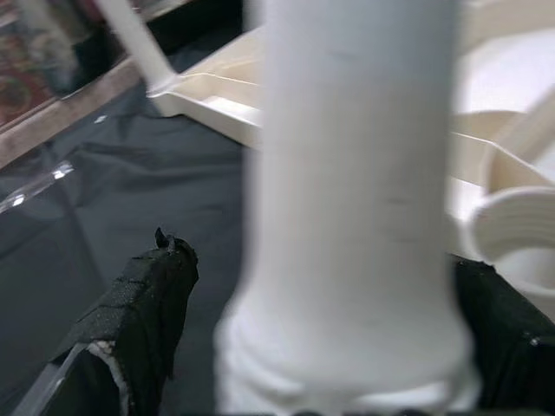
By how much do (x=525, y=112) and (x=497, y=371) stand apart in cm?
18.2

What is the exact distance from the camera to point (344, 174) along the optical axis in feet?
0.201

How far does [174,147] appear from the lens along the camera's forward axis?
0.426m

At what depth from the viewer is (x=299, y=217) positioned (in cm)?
6.6

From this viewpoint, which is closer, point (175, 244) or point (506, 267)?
point (175, 244)

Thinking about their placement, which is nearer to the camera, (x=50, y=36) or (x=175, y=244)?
(x=175, y=244)

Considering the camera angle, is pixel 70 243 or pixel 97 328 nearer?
pixel 97 328

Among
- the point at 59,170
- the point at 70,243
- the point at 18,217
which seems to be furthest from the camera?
the point at 59,170

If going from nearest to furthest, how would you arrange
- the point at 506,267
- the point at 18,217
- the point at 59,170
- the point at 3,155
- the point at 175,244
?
the point at 175,244, the point at 506,267, the point at 18,217, the point at 59,170, the point at 3,155

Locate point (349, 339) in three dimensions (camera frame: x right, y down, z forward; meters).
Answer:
(0.012, 0.023, 0.062)

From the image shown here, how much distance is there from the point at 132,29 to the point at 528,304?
0.541 meters

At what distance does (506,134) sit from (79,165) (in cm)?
51.7

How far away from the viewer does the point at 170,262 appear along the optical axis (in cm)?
8.8

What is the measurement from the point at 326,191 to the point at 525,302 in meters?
0.047

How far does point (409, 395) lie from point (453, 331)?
18 mm

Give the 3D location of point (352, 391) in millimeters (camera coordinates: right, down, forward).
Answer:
(12, 32, 61)

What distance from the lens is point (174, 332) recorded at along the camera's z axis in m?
0.086

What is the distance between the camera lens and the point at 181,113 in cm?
50.2

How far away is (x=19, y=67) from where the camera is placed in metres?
0.856

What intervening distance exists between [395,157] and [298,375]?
4.2 centimetres

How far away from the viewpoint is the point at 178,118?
49.6 cm

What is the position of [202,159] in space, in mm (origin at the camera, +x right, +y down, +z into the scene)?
(-85, -50, 377)

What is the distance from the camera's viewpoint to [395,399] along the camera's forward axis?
0.062m
